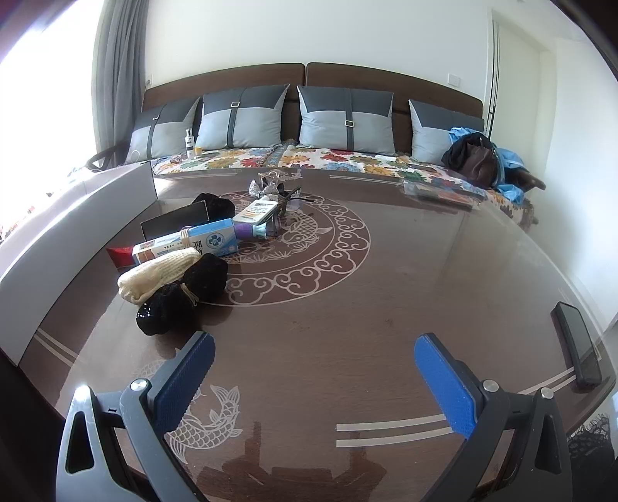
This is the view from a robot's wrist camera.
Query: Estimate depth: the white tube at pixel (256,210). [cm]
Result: roughly 37.9 cm
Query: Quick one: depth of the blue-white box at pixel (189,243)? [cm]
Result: roughly 26.2 cm
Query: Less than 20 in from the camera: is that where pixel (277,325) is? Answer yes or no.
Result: yes
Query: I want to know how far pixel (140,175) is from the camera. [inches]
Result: roughly 15.1 in
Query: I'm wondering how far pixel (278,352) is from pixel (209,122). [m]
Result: roughly 1.465 m
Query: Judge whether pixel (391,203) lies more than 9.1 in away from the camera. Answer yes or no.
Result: yes
